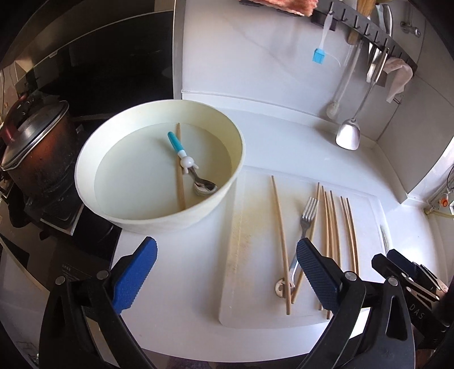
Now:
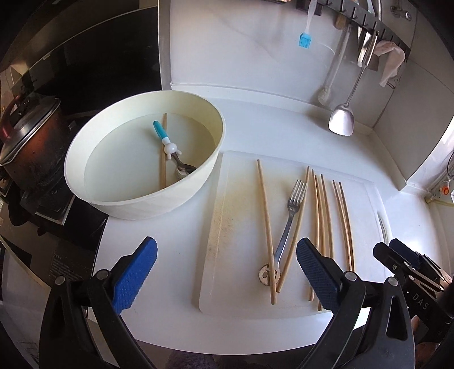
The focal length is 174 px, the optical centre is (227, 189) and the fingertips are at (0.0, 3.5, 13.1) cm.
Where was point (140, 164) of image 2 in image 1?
[155, 177]
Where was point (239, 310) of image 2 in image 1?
[257, 321]
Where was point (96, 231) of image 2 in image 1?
[104, 238]
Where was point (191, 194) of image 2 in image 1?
[210, 210]
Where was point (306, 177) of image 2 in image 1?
[317, 193]
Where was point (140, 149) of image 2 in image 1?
[153, 160]
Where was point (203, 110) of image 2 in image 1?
[219, 123]
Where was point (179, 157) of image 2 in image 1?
[196, 171]
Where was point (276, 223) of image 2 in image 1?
[291, 239]
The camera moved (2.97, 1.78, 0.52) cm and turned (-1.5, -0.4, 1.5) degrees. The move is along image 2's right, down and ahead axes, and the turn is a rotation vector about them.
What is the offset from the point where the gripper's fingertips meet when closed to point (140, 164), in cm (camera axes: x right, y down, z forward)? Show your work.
In image 1: (155, 177)
Lens distortion: too large to triangulate
Estimated depth ≈ 26.6 cm
Right of the camera ≈ -14.7 cm
Down from the camera ≈ -4.3 cm
From the fingertips = (right, down, depth) - fingertips = (-14.7, -4.3, 26.6) - (0.0, 3.5, 13.1) = (-14.7, -7.8, 13.5) cm
Is that point where the fingertips would close? no
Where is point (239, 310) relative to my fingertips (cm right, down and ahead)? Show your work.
In image 1: (257, 321)
Lens distortion: too large to triangulate
Estimated depth ≈ 17.4 cm
Right of the camera ≈ 1.4 cm
Down from the camera ≈ 14.6 cm
From the fingertips = (right, down, depth) - fingertips = (1.4, 14.6, 17.4) - (0.0, 3.5, 13.1) = (1.4, 11.1, 4.3) cm
Is that point where the fingertips would close? no
